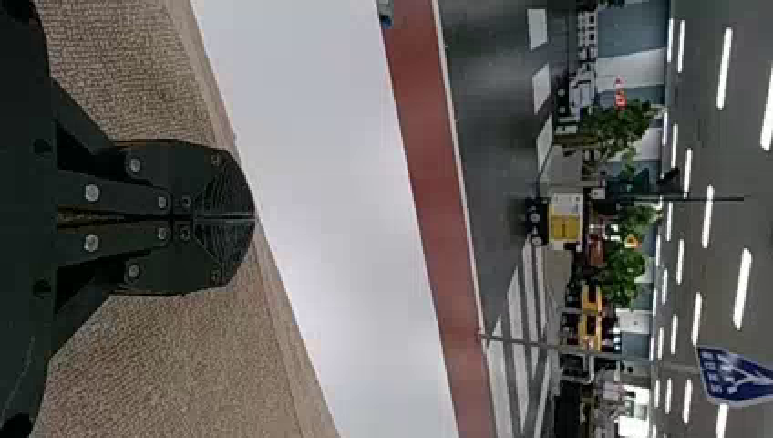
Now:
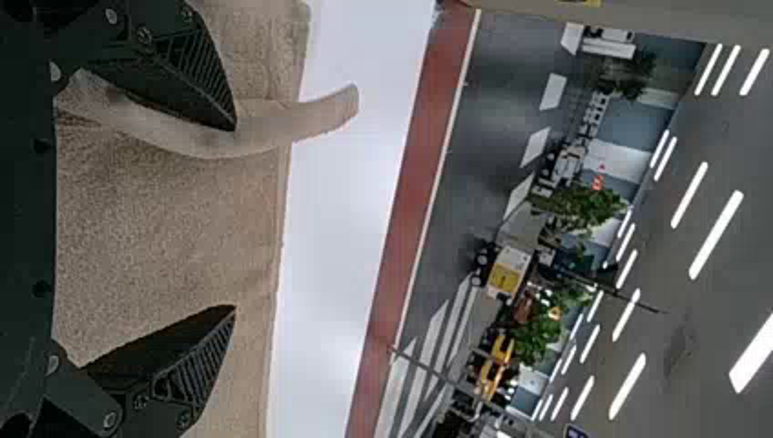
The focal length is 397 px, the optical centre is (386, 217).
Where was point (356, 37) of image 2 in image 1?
out of view
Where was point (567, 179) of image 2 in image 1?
[588, 107]
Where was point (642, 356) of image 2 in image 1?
[746, 252]
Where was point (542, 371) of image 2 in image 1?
[641, 308]
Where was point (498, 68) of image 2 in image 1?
[473, 21]
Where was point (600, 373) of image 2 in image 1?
[705, 285]
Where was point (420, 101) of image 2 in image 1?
[408, 78]
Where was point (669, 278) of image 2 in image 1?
[741, 158]
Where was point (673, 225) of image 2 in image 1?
[719, 106]
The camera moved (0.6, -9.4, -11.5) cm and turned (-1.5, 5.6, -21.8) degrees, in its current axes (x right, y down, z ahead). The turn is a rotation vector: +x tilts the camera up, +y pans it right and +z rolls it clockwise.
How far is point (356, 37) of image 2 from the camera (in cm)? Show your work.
Match in image 1: out of view, so can't triangulate
Depth by eye: about 31.4 cm
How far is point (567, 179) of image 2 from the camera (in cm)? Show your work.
Match in image 1: (588, 107)
Lens distortion: small
Corrected for the turn = (588, 107) rotated by (1.5, -5.6, 21.8) degrees = (570, 174)
Shift in y = 174 - 179 = -5 px, too small to triangulate
Depth by eye: about 879.0 cm
